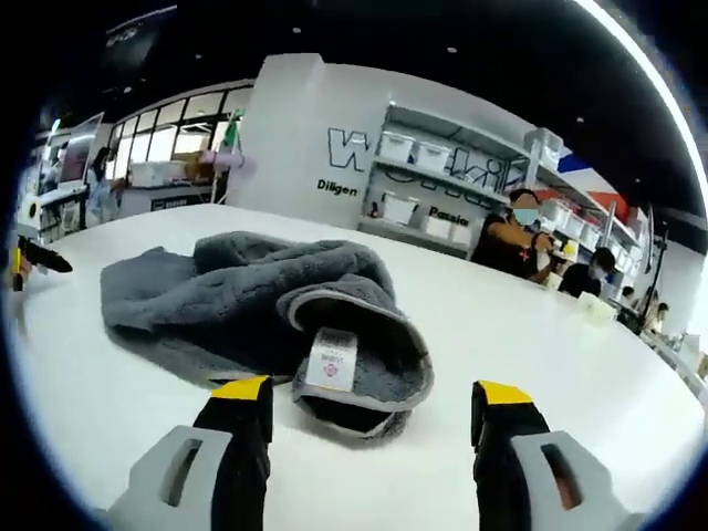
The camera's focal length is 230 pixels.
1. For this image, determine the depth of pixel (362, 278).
18.2cm
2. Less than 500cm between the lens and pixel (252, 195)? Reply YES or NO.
YES
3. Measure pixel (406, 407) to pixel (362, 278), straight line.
10.2cm
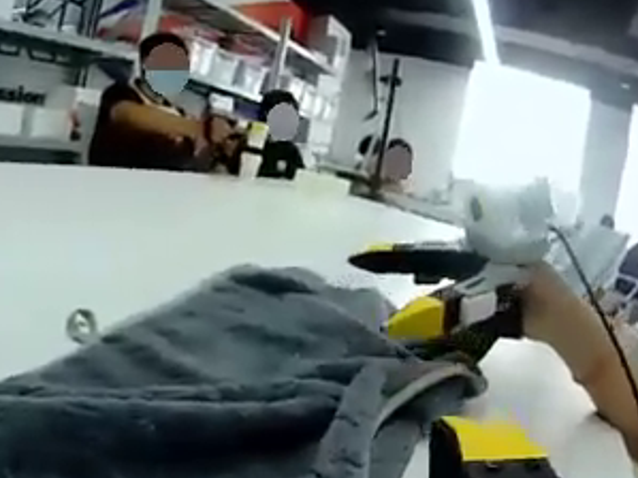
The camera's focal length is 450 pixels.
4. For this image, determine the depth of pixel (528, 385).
41.2cm
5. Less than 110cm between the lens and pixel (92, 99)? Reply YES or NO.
NO
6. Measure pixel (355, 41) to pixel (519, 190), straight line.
637.7cm
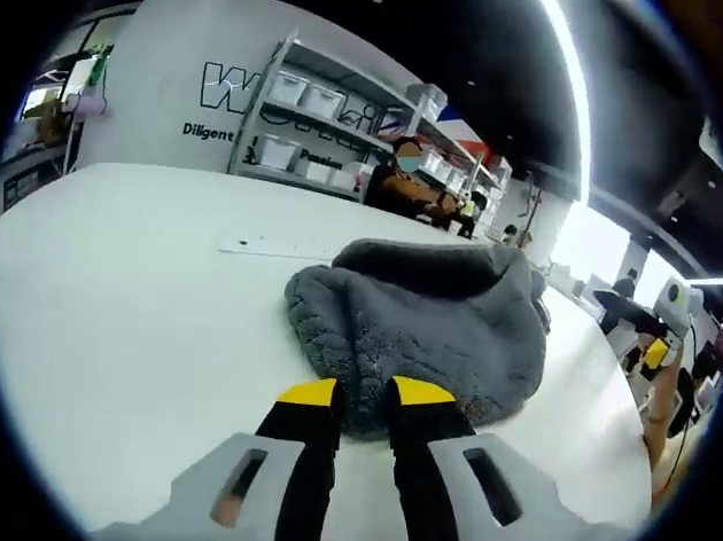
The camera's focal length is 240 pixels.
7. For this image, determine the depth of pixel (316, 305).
15.7cm
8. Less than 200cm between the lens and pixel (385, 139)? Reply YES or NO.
NO
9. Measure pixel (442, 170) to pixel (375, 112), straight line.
115.1cm
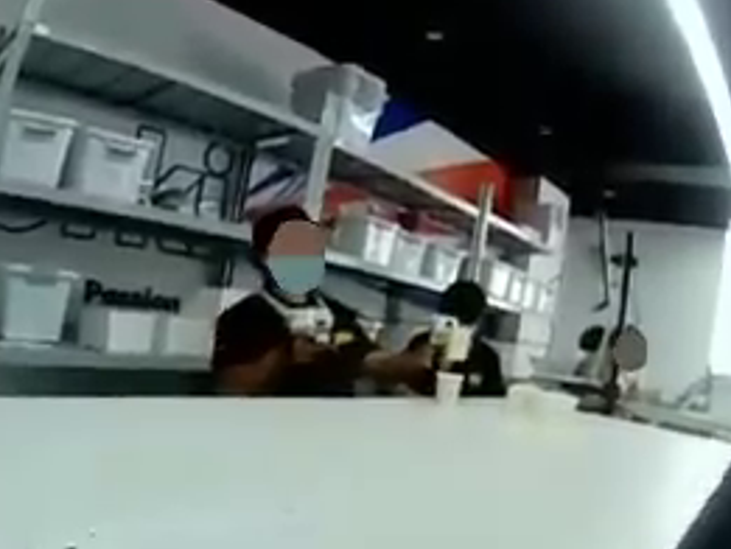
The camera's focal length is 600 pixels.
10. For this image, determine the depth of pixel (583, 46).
343.4cm
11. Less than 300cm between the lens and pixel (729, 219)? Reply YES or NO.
NO
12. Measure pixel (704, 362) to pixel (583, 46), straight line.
370.7cm
